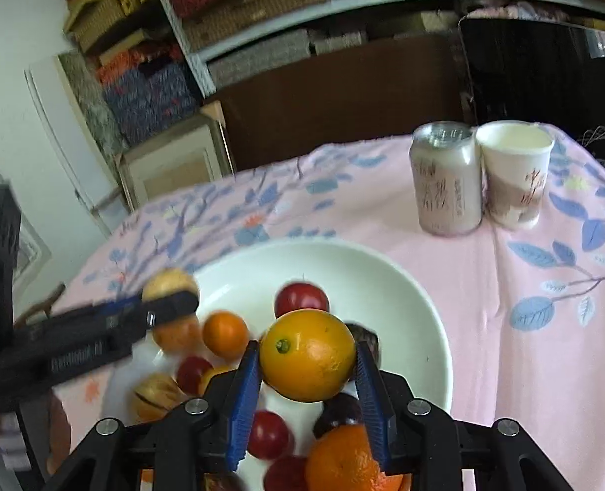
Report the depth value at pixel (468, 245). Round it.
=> 24 centimeters.
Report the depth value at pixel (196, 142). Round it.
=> 111 centimeters.
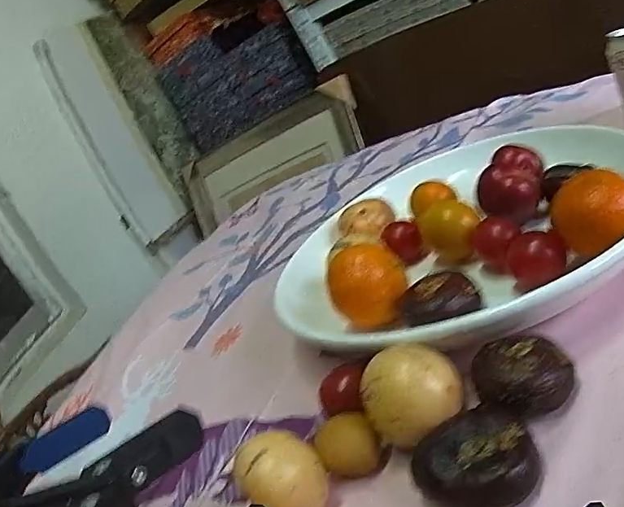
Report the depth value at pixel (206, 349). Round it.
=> 42 centimeters.
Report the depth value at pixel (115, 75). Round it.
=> 157 centimeters.
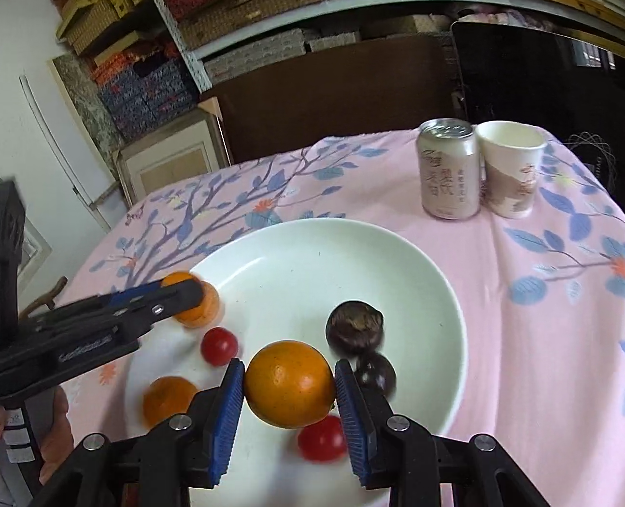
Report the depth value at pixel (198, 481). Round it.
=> 5 centimeters.
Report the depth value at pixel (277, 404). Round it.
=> 10 centimeters.
